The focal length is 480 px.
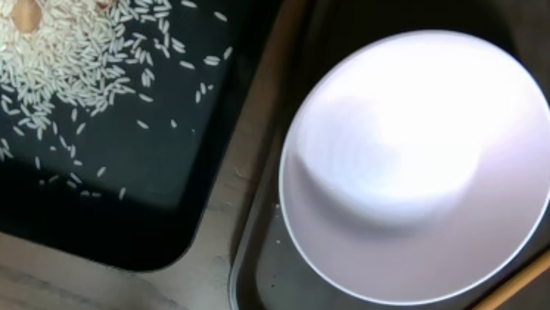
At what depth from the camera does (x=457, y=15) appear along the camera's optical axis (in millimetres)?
240

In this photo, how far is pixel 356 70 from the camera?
0.686 ft

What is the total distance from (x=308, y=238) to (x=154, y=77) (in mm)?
106

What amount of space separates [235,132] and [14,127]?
4.29 inches

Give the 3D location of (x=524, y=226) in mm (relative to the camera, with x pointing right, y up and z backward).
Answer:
(112, -32, -222)

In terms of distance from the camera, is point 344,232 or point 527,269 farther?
point 527,269

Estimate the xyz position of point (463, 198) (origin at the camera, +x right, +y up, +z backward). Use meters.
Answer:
(0.095, -0.022, -0.249)

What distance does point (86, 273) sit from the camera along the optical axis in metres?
0.251

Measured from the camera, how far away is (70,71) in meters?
0.223

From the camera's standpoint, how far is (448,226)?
0.248 m

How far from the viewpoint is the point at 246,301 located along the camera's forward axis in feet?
0.857

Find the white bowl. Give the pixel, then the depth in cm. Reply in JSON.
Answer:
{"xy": [418, 166], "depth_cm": 24.9}

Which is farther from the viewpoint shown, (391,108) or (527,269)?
(527,269)

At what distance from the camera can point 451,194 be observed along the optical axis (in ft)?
0.825

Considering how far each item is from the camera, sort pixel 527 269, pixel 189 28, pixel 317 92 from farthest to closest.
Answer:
1. pixel 527 269
2. pixel 189 28
3. pixel 317 92

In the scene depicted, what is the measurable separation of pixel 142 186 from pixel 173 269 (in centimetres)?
5.0

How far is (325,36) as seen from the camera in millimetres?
234

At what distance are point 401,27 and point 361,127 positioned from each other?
52 mm
